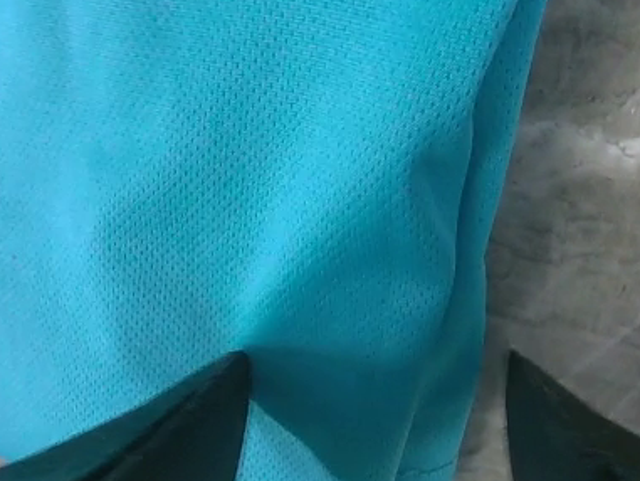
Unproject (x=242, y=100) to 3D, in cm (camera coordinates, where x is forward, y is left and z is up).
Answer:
(12.3, 1.4, 2.5)

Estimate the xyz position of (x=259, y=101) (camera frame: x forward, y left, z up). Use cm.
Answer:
(12.1, 1.0, 2.4)

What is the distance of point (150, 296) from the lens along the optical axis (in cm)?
14.4

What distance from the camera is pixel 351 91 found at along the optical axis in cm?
10.9

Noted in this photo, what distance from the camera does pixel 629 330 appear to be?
0.131 meters

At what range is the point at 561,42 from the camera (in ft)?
0.393

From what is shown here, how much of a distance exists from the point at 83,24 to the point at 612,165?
0.107 metres

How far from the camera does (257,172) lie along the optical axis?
126mm

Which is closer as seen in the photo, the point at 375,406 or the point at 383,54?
the point at 383,54

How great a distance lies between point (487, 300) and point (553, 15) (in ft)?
0.197

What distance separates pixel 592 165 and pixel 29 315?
0.134m

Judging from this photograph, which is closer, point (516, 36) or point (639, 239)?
point (516, 36)

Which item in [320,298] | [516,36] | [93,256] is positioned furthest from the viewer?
[93,256]

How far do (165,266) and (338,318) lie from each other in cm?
4.0

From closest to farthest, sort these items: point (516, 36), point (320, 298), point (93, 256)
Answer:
1. point (516, 36)
2. point (320, 298)
3. point (93, 256)

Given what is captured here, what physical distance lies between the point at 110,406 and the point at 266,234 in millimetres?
64

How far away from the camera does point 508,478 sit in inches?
6.23

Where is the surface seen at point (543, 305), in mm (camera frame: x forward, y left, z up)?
(138, -48, -14)

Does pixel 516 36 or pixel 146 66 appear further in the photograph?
pixel 146 66

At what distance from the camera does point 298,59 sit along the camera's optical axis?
0.115m

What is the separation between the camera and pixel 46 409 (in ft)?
0.564

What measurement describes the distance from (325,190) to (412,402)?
0.045 m

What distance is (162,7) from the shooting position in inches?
4.99
